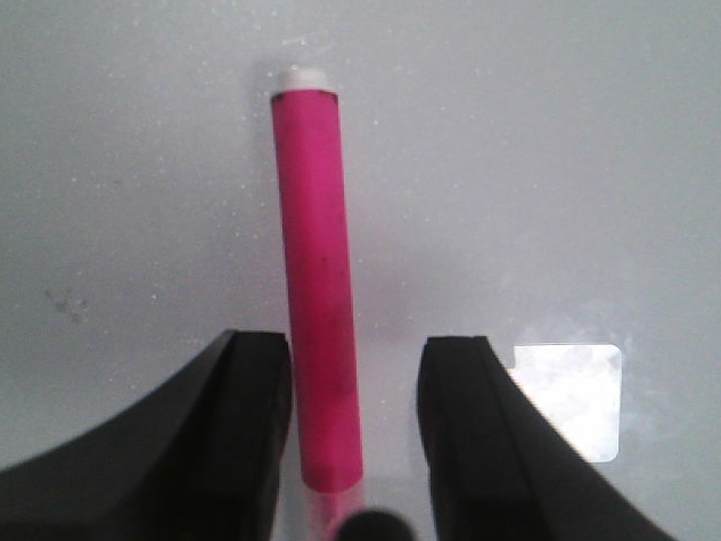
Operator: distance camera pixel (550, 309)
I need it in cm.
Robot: around 14.8 cm
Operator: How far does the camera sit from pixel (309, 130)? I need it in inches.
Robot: around 4.9 in
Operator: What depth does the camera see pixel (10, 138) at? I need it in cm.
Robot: around 13.4 cm
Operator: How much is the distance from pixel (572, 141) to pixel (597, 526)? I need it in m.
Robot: around 0.104 m
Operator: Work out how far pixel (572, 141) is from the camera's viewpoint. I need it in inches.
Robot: around 5.6 in
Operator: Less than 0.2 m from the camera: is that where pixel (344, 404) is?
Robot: yes
